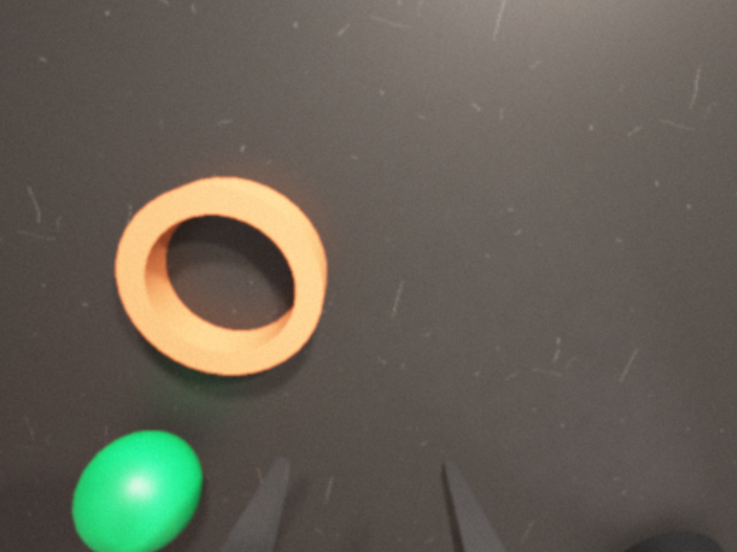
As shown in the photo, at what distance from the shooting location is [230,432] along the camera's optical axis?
0.276m

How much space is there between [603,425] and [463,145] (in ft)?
0.675

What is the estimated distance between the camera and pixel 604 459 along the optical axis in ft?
0.946

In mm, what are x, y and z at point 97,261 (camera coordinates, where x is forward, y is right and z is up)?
(233, -150, 8)

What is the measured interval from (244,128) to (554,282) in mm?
187

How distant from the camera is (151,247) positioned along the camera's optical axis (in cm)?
20.6

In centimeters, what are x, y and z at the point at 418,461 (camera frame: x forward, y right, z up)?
(28.7, 3.4, -12.6)

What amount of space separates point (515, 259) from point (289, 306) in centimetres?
13.1

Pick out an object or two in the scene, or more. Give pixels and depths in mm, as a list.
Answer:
- ball [137, 494]: 221 mm

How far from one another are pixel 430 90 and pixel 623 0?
94 mm

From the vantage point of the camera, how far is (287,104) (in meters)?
0.205

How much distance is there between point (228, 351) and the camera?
0.229 m

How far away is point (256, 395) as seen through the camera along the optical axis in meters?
0.266

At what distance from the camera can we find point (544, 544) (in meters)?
0.317

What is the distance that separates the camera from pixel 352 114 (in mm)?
207
